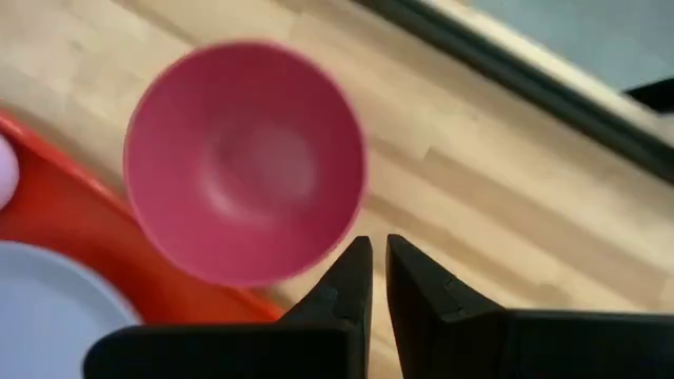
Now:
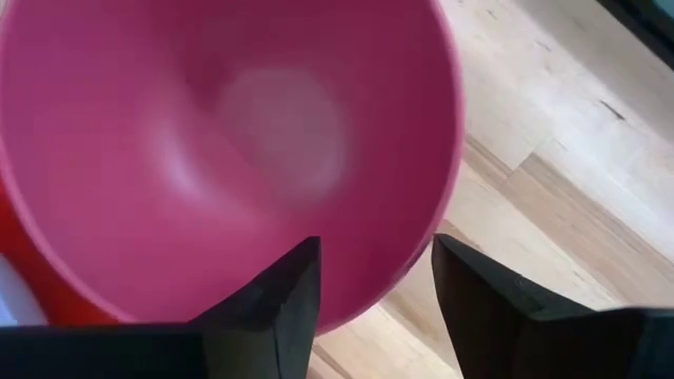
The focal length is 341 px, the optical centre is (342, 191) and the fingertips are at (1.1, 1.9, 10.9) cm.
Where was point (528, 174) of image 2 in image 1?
[432, 160]
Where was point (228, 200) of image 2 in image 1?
[256, 209]
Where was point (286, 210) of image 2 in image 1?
[289, 211]
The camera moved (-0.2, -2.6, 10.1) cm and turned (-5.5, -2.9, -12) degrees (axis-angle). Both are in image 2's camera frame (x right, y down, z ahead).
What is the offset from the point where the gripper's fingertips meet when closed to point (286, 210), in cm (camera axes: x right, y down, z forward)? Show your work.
Match in image 1: (289, 211)
Lens distortion: small
With the camera's turn undone = (289, 211) rotated by (5.5, 2.9, 12) degrees = (307, 169)
Shift in y = 169 - 210 = -41 px
Pixels from centre = 169 - 191 = -22 px
Depth = (focal length * move down - pixels from centre * move ahead) / shift = (341 * (-2.6) - (-22) * 10.1) / (-41) = (-886.6 - (-222.2)) / (-41) = -664.4 / (-41) = 16.2 cm
Right of the camera = (x - centre x) * depth / focal length = (286 - 342) * 16.2 / 341 = -2.7 cm
Down from the camera = (y - centre y) * depth / focal length = (210 - 191) * 16.2 / 341 = 0.9 cm
From the fingertips = (right, down, depth) - fingertips = (-2.7, 0.9, 16.2) - (1.1, 1.9, 10.9) = (-3.8, -1.0, 5.3) cm
Between the fingers? no
